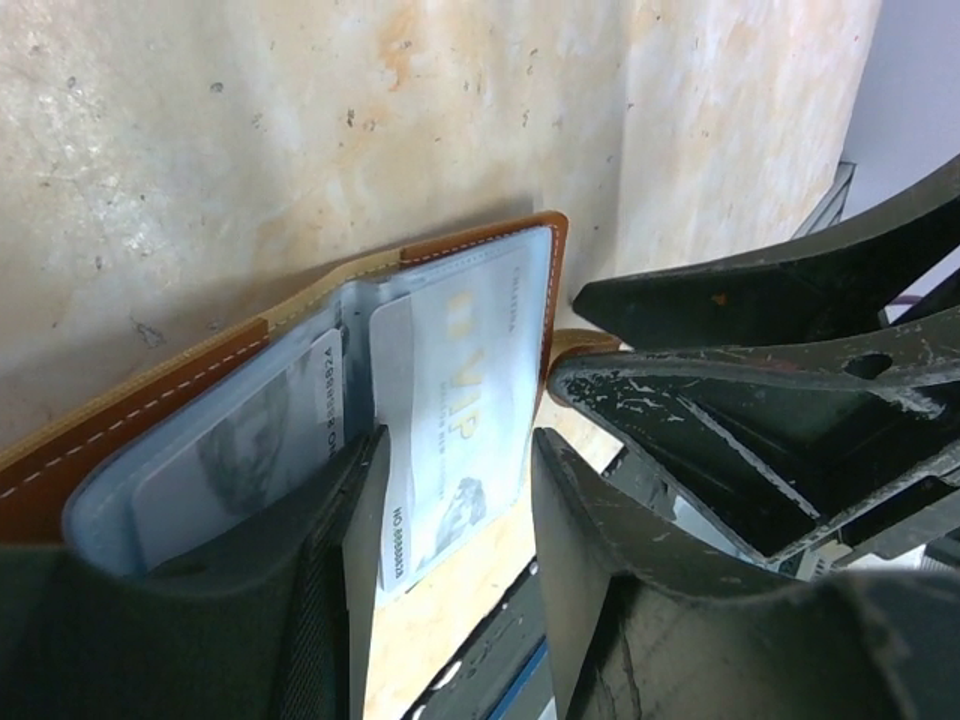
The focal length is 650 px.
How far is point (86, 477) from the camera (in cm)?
9.4
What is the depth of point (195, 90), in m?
0.097
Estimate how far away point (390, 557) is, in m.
0.170
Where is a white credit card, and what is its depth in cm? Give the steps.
Pixel: (270, 443)
Opposite edges: (139, 542), (342, 385)
Span in pixels = sqrt((342 - 139)**2 + (542 - 385)**2) = 257 px
Real span ~ 4.7 cm
Distance = focal length * real span / span in pixels = 650 * 4.7 / 257 = 11.9 cm
